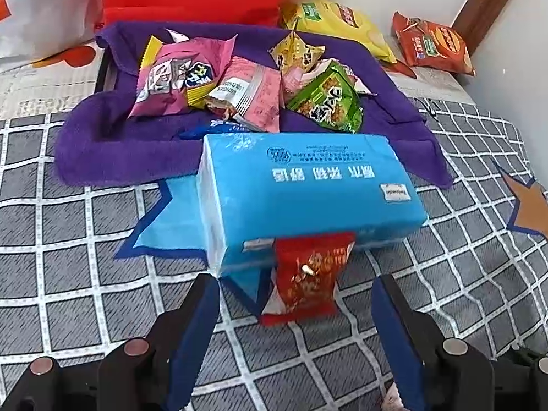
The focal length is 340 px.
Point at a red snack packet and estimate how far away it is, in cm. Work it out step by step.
Location: (307, 278)
Edges: (274, 271), (337, 285)
Size in pixels = sqrt((337 - 274)^2 + (285 - 271)^2) = 65 px
True size ≈ 4.1 cm
Depth = focal length * true size / size in pixels = 340 * 4.1 / 65 = 21.4 cm
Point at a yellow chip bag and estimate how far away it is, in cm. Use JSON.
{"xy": [339, 25], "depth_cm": 45.2}
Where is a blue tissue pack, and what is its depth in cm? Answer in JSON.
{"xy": [309, 193], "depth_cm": 21.6}
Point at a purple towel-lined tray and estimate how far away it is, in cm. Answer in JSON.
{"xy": [124, 149], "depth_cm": 21.8}
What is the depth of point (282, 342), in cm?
20.8
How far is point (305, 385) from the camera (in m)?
0.194
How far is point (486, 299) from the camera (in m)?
0.272
